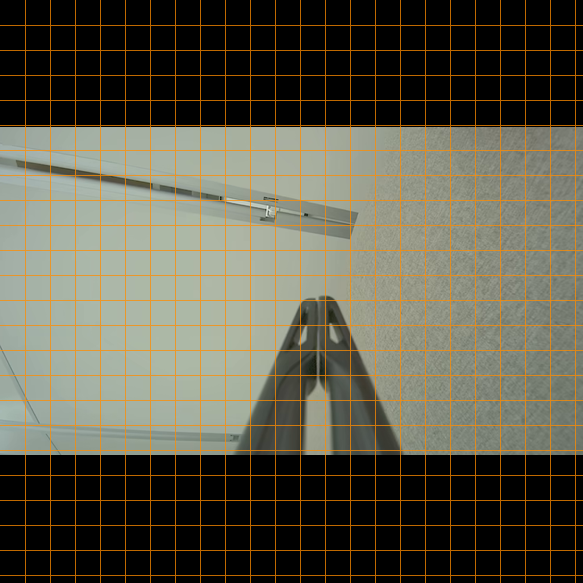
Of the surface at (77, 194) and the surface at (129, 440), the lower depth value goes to the surface at (77, 194).
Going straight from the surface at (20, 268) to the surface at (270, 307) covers 66cm.
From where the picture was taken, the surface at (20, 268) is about 78cm away.
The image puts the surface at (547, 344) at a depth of 13cm.
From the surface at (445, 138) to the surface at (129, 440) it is 145cm.
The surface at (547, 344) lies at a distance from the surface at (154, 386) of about 115cm.
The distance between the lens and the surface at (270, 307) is 89cm.
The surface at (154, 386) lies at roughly 106cm from the camera.
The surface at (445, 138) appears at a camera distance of 22cm.
